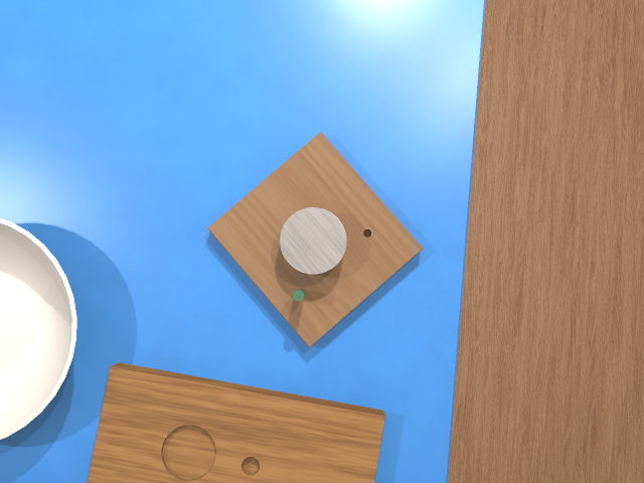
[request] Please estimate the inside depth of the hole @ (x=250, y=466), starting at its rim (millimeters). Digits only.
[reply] 5
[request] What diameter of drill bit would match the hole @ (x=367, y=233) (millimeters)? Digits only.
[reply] 6
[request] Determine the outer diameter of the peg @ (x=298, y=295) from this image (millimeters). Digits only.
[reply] 7
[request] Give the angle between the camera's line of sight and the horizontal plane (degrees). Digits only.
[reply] 87
